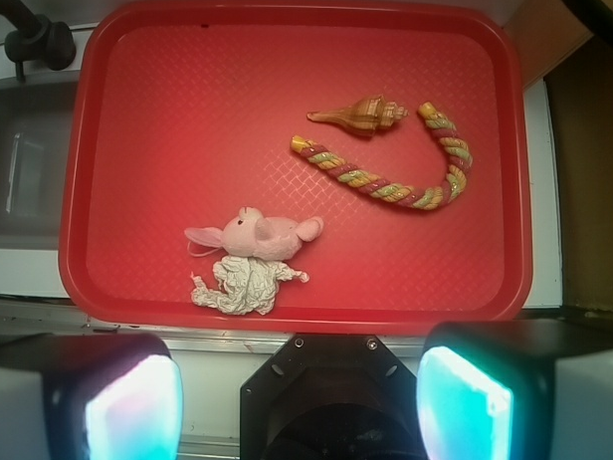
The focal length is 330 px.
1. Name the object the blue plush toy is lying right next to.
The plush toy is pink, not blue; it's next to crumpled paper
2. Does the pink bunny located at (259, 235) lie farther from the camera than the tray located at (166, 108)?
no
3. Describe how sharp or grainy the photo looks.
Slightly soft and grainy
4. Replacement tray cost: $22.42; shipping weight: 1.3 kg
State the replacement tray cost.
$22.42
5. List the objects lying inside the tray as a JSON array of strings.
["seashell", "twisted multicoloured rope", "pink plush toy", "crumpled paper"]
